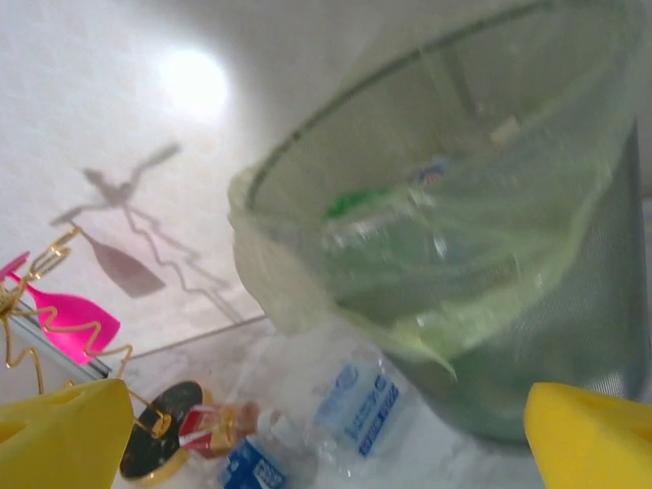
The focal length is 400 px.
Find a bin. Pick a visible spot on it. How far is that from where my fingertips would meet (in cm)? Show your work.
Where the fingertips would meet: pixel (328, 402), depth ≈ 9.3 cm
Bin: pixel (601, 306), depth ≈ 23.7 cm
Ahead = object depth − fingertip depth = 23.7 − 9.3 = 14.4 cm
Right of the fingertips ≈ 16.4 cm
Down from the fingertips ≈ -0.1 cm
Distance = √(ahead² + right² + down²) = √(14.4² + 16.4² + (-0.1)²) = 21.8 cm
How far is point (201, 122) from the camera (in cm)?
49.0
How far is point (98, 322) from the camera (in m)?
0.569
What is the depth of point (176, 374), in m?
0.710
